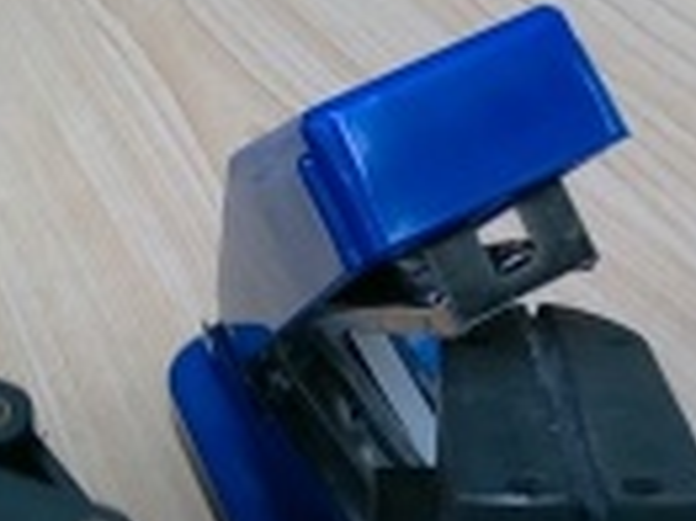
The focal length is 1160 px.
Would the surface at (321, 390) be farther from the viewpoint than the surface at (92, 385)? (yes/no)
no
What margin of depth does the surface at (87, 459) have over the surface at (427, 108)? (Unit: metres)
approx. 0.119 metres
What's the z-distance of the surface at (220, 98) from the camera? (Unit: metres)
approx. 0.289 metres
What distance is the surface at (135, 82) from the camera at? (Unit: metres)
approx. 0.302 metres
camera to the surface at (401, 34) distance pls
(Unit: metres)
approx. 0.294 metres
